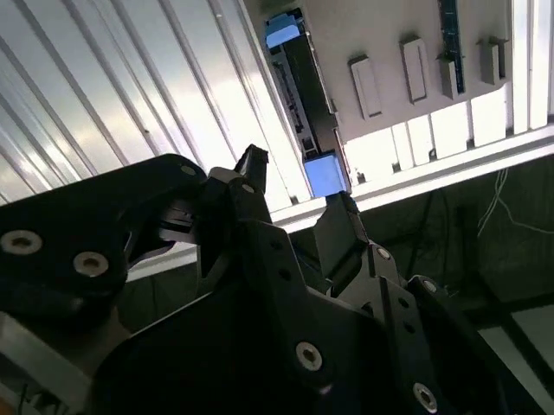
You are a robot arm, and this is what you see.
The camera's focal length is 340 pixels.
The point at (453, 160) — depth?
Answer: 373 millimetres
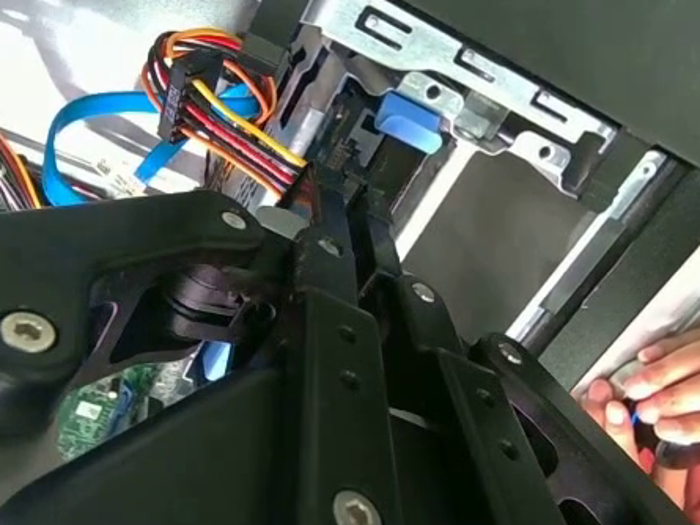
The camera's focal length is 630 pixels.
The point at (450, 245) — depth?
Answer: 272 millimetres
